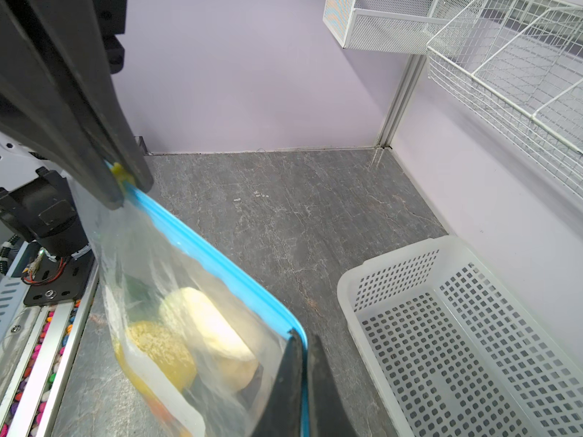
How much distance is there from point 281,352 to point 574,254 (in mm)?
536

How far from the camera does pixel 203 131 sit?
0.671m

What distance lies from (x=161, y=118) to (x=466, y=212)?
2.535ft

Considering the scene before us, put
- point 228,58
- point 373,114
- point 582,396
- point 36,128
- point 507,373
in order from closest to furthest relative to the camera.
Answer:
point 36,128 → point 582,396 → point 507,373 → point 228,58 → point 373,114

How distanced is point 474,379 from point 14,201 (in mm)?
676

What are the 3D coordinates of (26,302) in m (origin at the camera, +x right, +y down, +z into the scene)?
(-0.392, 0.115, 0.388)

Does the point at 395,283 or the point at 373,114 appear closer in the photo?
the point at 395,283

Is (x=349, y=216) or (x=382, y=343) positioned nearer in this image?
(x=382, y=343)

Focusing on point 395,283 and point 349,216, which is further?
point 349,216

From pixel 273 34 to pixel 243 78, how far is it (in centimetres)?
11.6

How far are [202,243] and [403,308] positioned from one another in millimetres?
425

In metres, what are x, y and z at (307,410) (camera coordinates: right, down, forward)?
(0.005, 0.052, 0.073)

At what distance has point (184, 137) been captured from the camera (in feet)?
2.207

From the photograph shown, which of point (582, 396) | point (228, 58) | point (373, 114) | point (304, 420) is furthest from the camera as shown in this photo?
point (373, 114)

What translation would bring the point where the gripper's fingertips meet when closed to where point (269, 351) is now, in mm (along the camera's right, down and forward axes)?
(-13, 9, 18)

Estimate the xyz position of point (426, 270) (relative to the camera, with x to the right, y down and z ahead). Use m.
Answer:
(0.243, 0.087, 0.432)

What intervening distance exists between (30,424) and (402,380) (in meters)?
0.476

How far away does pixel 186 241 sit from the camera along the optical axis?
4.49 inches

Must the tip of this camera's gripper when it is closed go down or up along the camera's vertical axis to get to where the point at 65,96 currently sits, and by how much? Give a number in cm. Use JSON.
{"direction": "up", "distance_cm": 9.2}

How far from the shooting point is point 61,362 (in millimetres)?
355

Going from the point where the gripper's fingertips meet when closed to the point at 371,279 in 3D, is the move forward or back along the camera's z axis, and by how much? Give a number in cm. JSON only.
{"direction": "forward", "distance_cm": 27.9}

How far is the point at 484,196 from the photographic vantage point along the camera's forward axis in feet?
1.671

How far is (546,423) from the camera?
1.084 feet

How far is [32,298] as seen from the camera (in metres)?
0.392

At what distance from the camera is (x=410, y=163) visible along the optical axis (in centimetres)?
70.9

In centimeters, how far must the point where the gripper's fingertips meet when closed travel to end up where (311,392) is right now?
2.8

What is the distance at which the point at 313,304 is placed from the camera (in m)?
0.429
